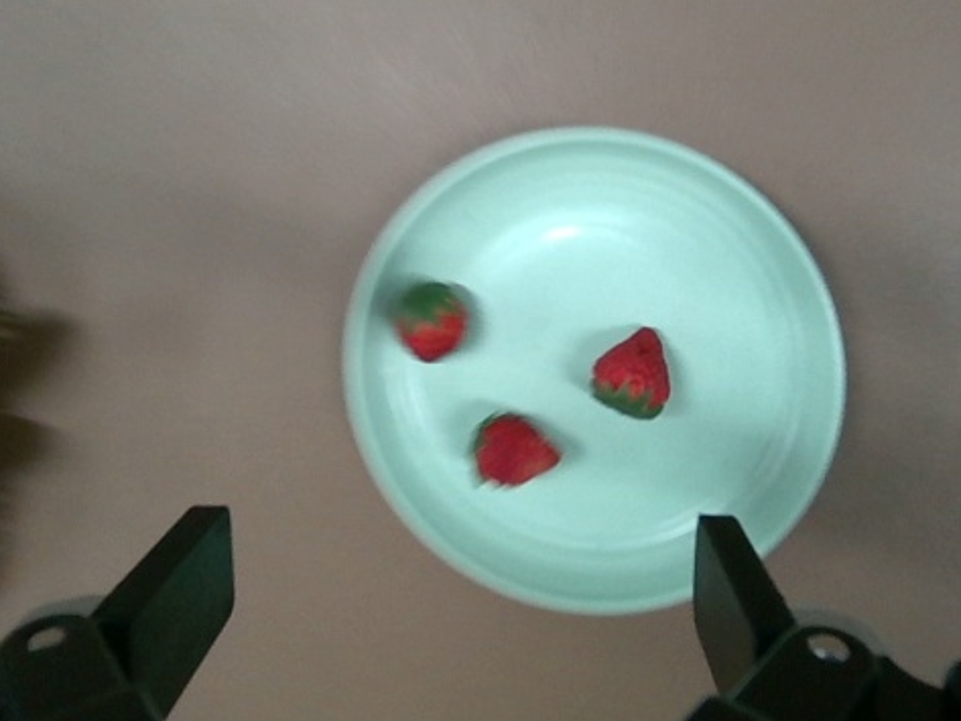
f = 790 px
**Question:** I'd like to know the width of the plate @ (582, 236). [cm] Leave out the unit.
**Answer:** 20.1

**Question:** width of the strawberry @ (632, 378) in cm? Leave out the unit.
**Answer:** 3.1

